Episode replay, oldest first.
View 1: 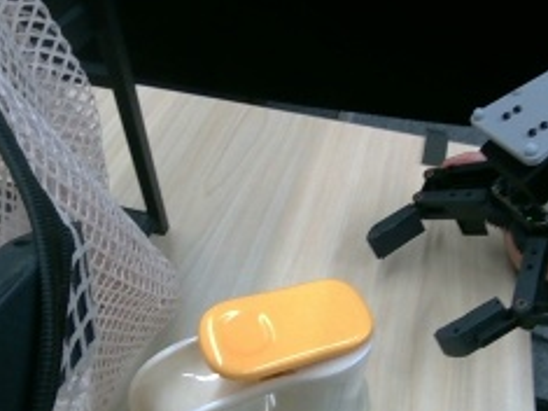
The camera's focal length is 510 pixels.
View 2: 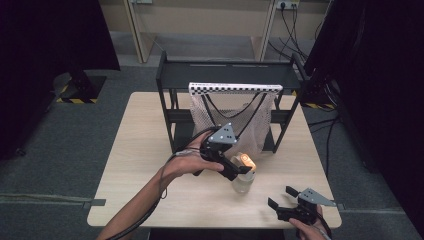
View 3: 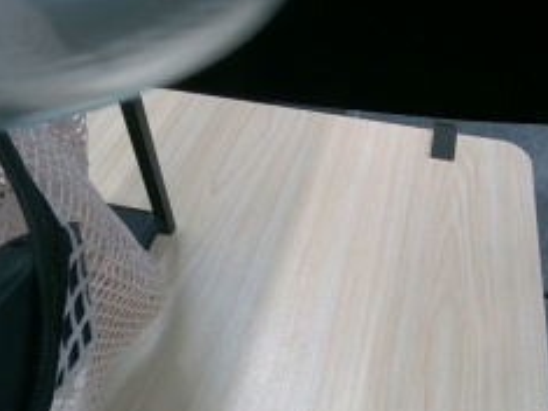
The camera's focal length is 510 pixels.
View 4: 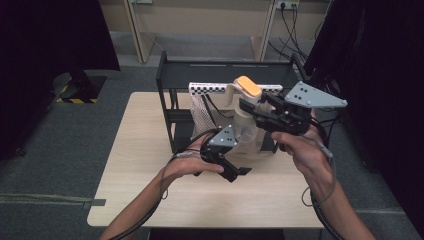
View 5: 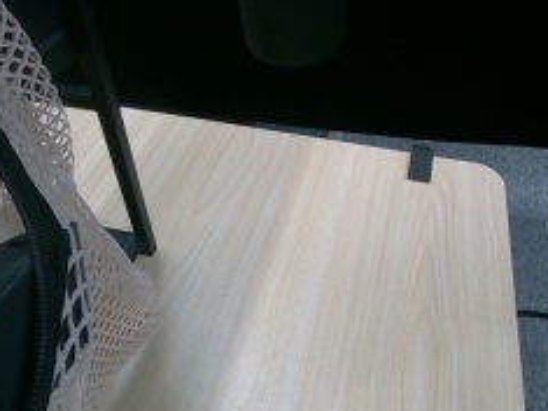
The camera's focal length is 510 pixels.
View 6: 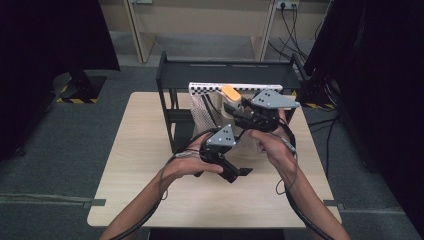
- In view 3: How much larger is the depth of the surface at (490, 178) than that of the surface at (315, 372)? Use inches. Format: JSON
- {"value_in": 4.5}
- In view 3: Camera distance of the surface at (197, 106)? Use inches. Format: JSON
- {"value_in": 20.0}
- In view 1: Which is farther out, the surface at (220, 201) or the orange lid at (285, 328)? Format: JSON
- {"value": "surface at (220, 201)"}
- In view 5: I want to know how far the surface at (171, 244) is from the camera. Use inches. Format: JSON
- {"value_in": 16.1}
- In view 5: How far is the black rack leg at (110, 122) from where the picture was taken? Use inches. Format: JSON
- {"value_in": 12.0}
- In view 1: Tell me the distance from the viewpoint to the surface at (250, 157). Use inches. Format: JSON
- {"value_in": 18.2}
